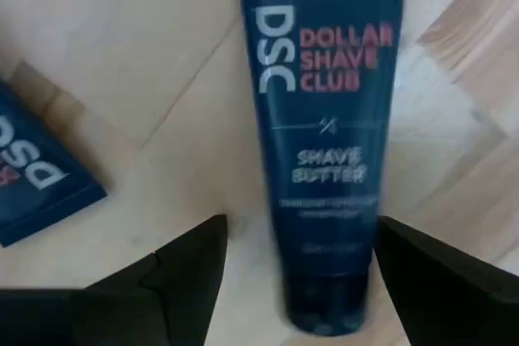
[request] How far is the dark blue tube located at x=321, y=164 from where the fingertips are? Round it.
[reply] 3cm away.
